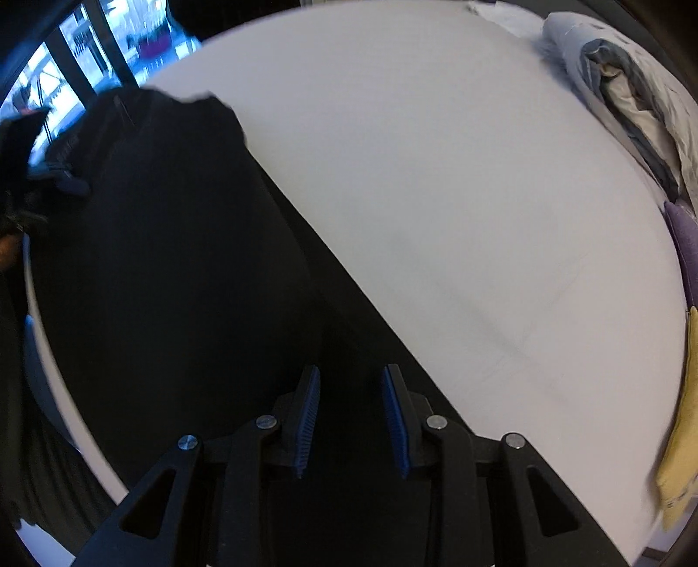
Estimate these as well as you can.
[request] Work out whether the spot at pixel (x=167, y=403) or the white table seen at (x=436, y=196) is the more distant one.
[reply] The white table seen at (x=436, y=196), I'd say.
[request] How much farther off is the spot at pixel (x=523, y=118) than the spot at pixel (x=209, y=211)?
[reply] Around 3.9 in deeper.
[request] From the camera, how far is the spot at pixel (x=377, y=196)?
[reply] It's 7.4 in away.
